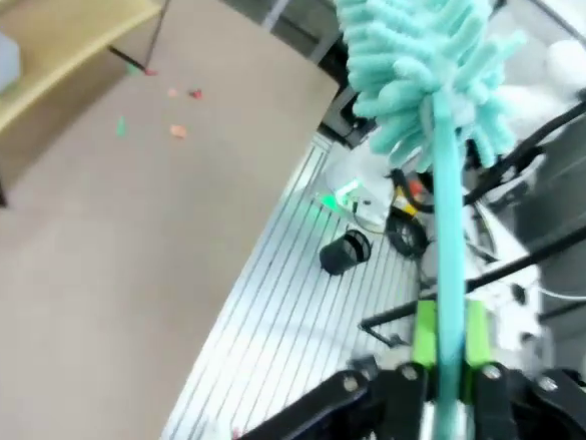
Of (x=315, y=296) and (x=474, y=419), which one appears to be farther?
(x=315, y=296)

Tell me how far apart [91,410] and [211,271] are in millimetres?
302

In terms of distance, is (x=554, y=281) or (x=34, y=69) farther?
(x=554, y=281)

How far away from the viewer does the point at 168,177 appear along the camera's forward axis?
63.6 cm

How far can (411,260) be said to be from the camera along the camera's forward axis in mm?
1022

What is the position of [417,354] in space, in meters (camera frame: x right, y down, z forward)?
(0.042, 0.045, 0.110)

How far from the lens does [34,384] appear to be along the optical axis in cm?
36.9

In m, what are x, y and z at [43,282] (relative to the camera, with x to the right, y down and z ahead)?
(-0.367, 0.086, 0.439)

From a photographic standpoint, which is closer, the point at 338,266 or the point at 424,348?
the point at 424,348

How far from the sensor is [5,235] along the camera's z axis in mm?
430

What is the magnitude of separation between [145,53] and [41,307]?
2.015 ft

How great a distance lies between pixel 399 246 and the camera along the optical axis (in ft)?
3.291

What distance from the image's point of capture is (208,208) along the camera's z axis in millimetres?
653

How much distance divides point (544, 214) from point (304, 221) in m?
3.458

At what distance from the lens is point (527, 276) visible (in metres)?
1.195

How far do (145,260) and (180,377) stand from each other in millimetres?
193

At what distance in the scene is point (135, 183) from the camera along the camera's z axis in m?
0.592
